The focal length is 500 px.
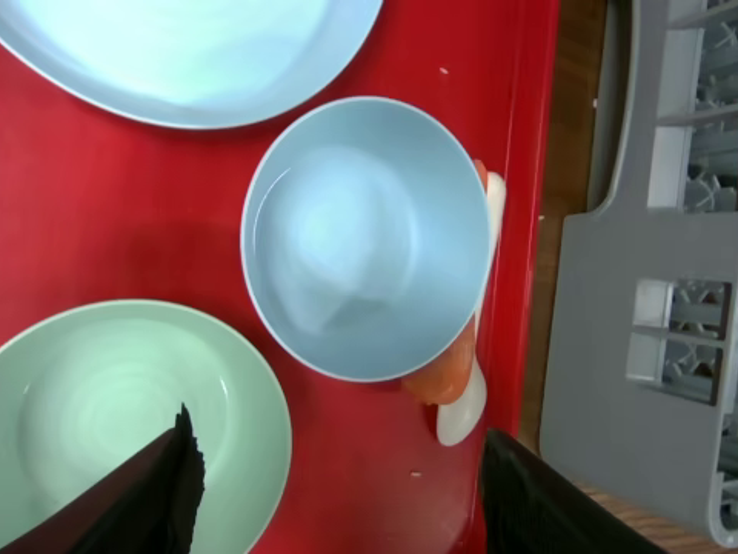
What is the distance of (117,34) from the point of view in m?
0.201

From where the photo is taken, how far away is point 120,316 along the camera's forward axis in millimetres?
190

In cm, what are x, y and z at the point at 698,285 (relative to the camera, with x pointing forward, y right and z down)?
(26.5, 16.9, 0.4)

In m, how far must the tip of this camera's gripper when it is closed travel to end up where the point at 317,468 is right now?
0.177

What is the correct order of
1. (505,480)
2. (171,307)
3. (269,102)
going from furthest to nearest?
(269,102)
(171,307)
(505,480)

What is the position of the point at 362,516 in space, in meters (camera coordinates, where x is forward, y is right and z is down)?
(0.272, -0.004, 0.131)

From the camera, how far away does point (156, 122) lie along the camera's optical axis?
19.8cm

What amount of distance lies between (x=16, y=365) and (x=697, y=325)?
12.40 inches

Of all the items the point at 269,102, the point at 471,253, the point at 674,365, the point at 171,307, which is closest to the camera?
the point at 171,307

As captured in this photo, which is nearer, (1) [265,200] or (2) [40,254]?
(2) [40,254]

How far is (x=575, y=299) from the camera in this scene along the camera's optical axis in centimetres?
31.8

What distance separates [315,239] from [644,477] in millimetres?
219

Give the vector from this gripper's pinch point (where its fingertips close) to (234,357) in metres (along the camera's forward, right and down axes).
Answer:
(0.115, -0.051, 0.000)

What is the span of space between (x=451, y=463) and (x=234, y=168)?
0.207 metres

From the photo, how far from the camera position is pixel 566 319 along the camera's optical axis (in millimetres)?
323

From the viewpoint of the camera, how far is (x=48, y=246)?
0.196 metres

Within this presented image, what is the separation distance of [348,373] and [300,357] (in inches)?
1.00

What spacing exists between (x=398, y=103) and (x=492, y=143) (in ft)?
0.329

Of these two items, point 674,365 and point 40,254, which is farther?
point 674,365

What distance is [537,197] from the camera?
0.296 m

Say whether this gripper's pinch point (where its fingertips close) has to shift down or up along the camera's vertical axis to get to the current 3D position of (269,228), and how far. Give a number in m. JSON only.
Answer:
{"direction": "up", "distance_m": 0.057}

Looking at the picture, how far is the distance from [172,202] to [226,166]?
30 mm

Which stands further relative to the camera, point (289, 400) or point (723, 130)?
point (723, 130)

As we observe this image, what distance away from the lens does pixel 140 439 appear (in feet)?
0.708

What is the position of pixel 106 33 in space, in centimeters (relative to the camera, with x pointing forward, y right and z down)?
(19.9, -10.8, -10.1)

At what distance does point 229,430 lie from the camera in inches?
9.03

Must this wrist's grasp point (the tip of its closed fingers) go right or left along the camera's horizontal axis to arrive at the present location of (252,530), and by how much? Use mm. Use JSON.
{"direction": "left", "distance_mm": 40}
